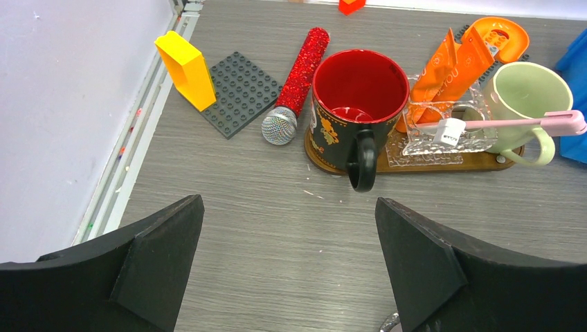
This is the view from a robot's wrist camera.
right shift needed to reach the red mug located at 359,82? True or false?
true
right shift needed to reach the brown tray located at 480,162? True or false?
true
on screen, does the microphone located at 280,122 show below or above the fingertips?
above
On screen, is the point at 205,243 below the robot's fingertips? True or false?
true
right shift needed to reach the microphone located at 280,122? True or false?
false
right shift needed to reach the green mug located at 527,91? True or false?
true
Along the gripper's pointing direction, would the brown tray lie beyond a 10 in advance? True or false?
false
